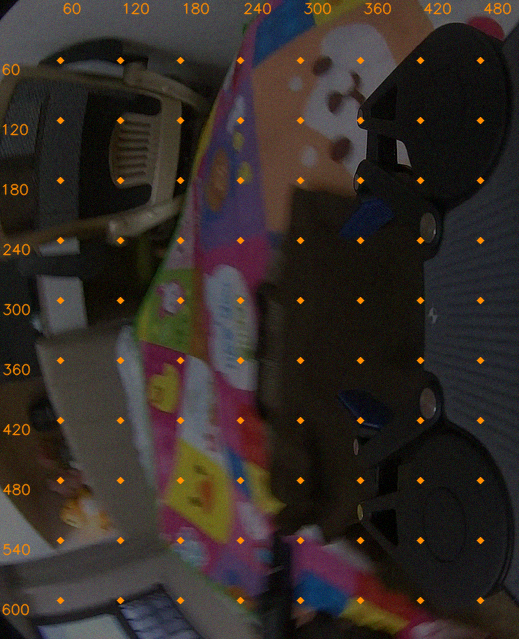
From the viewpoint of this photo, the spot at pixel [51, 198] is 52 cm away.
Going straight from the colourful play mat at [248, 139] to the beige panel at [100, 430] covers 123 cm.
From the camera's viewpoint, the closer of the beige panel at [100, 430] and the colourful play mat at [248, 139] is the colourful play mat.
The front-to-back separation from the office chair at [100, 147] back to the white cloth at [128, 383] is 41 cm.
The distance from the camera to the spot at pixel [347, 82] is 17 cm.
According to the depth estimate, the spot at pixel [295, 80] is 21 cm from the camera.
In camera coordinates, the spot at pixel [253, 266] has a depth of 30 cm.
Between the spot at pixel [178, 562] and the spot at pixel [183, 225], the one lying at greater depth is the spot at pixel [178, 562].
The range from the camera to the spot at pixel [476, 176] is 4 cm.
